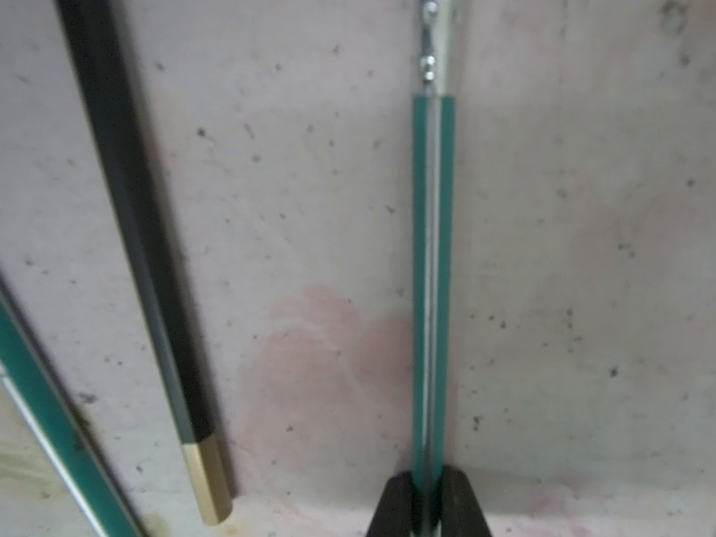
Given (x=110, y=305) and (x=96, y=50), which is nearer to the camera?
(x=96, y=50)

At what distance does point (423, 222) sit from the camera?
0.073m

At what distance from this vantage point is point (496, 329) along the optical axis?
77mm

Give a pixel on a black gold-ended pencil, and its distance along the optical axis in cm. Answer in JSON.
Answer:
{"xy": [135, 226], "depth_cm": 8.1}

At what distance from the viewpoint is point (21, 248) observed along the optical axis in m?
0.095

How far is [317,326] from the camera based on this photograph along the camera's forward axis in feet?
0.282

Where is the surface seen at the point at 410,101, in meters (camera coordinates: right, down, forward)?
(0.010, -0.027, 0.067)

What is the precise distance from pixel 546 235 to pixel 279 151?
0.053 meters

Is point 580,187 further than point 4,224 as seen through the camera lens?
No

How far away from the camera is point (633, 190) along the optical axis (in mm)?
63

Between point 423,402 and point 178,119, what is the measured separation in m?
0.072

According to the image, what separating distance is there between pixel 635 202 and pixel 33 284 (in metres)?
0.127

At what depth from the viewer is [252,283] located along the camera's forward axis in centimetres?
8.6

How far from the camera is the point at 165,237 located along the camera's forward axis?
0.085 metres

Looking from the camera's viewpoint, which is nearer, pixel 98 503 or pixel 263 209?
pixel 263 209

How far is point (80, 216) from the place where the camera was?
89mm

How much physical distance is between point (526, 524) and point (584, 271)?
6.6 centimetres

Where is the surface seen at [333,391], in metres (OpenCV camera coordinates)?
(-0.005, 0.027, 0.091)
